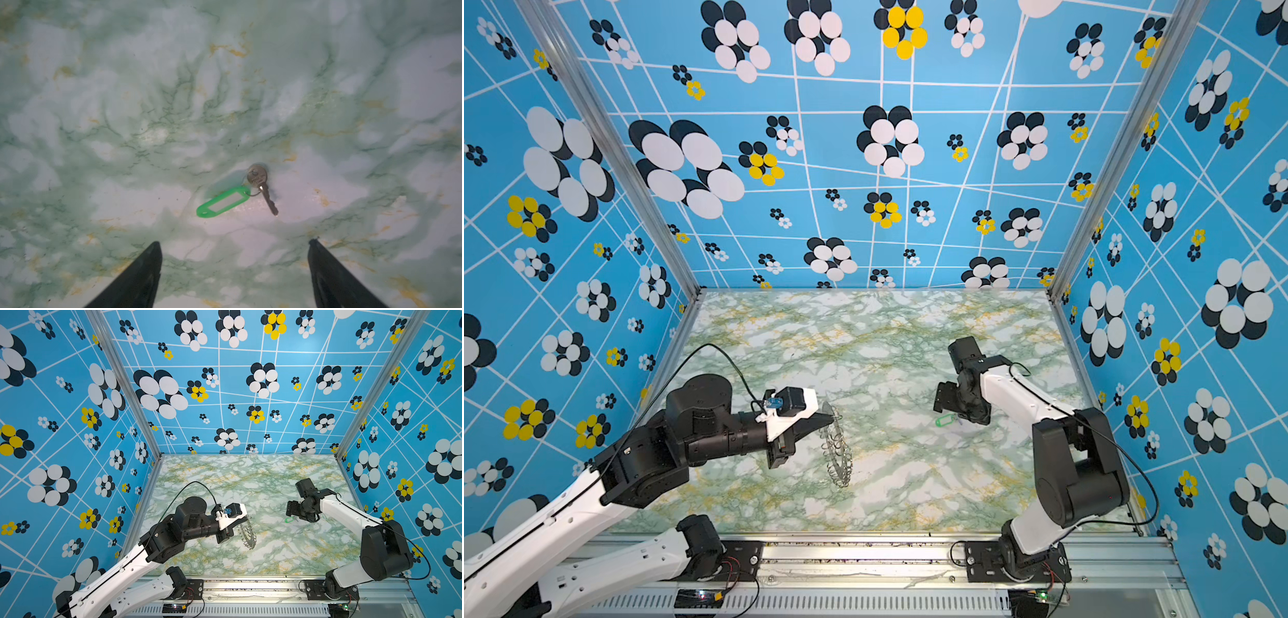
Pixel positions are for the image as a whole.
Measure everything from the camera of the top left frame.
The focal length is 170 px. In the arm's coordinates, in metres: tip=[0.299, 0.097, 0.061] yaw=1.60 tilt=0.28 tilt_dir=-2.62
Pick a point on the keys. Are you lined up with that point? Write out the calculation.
Keys: at (222, 202)
Going straight down, the gripper lands at: (239, 203)
Offset right in the image ≈ -0.015 m
Offset up in the image ≈ -0.002 m
Image right, in the arm's axes = (cos(yaw), sin(yaw)) = (cos(1.60), sin(1.60)) = (-0.029, 1.000)
Image up, in the arm's axes = (-sin(yaw), cos(yaw)) = (-1.000, -0.029)
Move = offset right × image right + offset up × image up = -0.015 × (-0.029, 1.000) + (-0.002) × (-1.000, -0.029) = (0.002, -0.015) m
New position = tip + move = (0.299, 0.097) + (0.002, -0.015) = (0.301, 0.082) m
Distance to move = √(0.002² + (-0.015)²) = 0.015 m
Lined up (within 0.02 m)? 0.015 < 0.02, so yes
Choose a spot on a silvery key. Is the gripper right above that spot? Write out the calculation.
Silvery key: at (260, 179)
Going straight down, the gripper lands at: (239, 203)
Offset right in the image ≈ 0.016 m
Offset up in the image ≈ 0.021 m
Image right, in the arm's axes = (cos(yaw), sin(yaw)) = (cos(1.60), sin(1.60)) = (-0.029, 1.000)
Image up, in the arm's axes = (-sin(yaw), cos(yaw)) = (-1.000, -0.029)
Move = offset right × image right + offset up × image up = 0.016 × (-0.029, 1.000) + 0.021 × (-1.000, -0.029) = (-0.021, 0.015) m
New position = tip + move = (0.299, 0.097) + (-0.021, 0.015) = (0.278, 0.112) m
Distance to move = √((-0.021)² + 0.015²) = 0.026 m
Lined up (within 0.02 m)? 0.026 ≥ 0.02, so no
